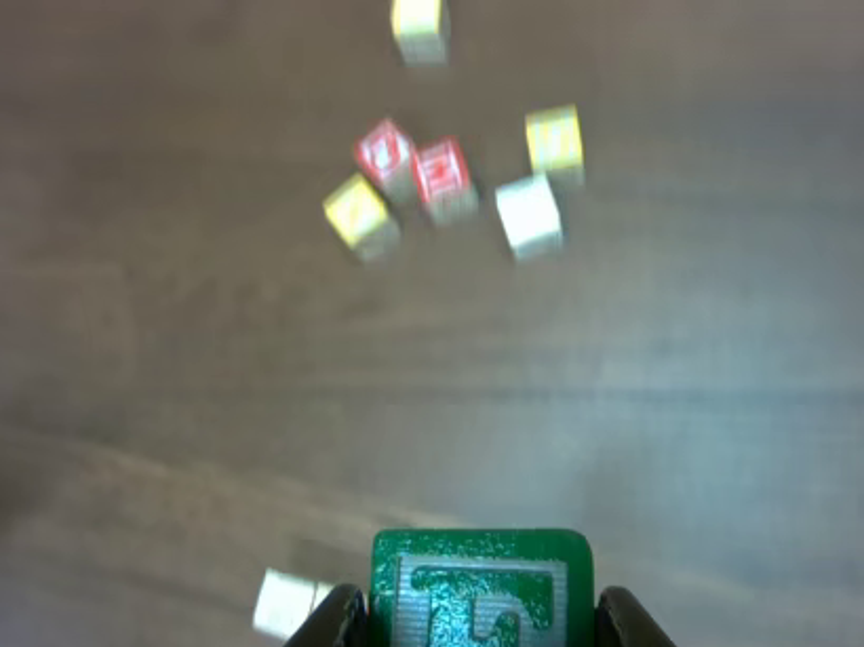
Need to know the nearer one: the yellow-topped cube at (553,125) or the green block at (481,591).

The green block.

